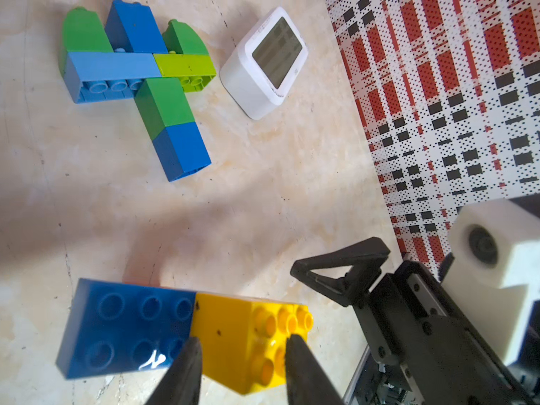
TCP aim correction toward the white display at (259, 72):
Right by 1.9 centimeters, up by 9.7 centimeters.
